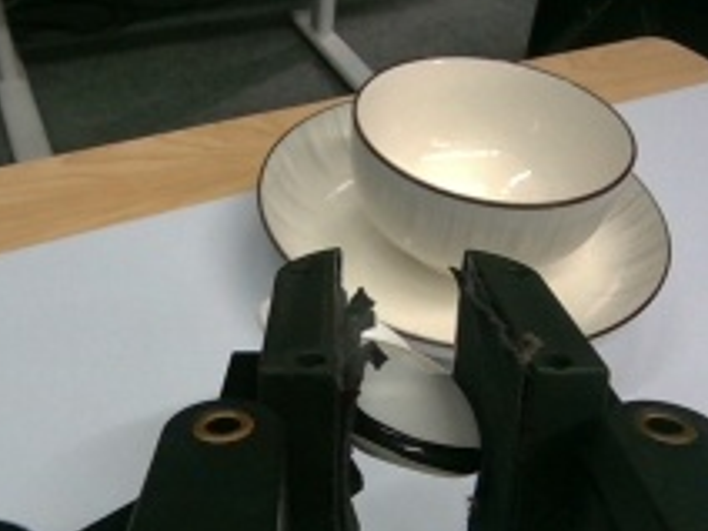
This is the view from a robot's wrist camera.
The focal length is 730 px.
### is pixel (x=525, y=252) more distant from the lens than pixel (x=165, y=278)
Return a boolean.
False

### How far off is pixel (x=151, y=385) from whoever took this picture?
About 27.1 centimeters.

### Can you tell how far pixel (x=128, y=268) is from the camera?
About 31.7 centimeters.

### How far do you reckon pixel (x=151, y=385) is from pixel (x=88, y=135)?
About 137.2 centimeters.

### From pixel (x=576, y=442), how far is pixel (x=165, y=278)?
About 25.8 centimeters.

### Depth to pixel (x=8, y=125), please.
About 145.6 centimeters.

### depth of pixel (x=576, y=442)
About 7.9 centimeters.

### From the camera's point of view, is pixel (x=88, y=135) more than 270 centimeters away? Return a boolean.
False

